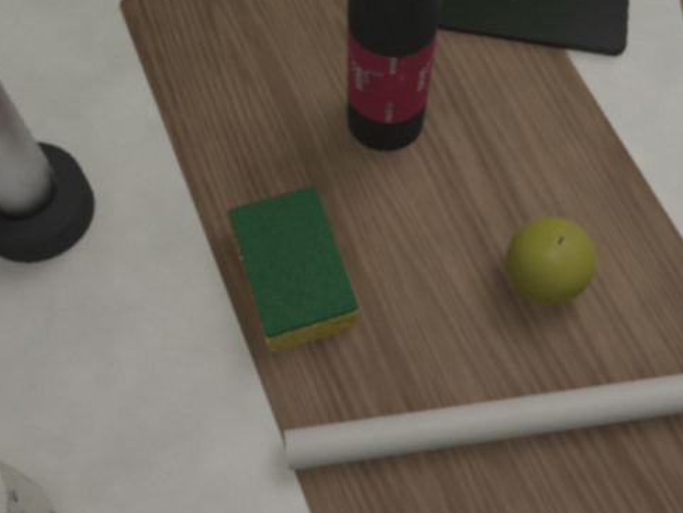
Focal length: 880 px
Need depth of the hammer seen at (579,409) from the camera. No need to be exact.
55 cm.
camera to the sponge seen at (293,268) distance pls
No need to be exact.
59 cm.
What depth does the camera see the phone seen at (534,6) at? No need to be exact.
71 cm.
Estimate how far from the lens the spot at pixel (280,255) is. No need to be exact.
59 cm.
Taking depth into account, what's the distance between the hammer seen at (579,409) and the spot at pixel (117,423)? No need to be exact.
30 cm.
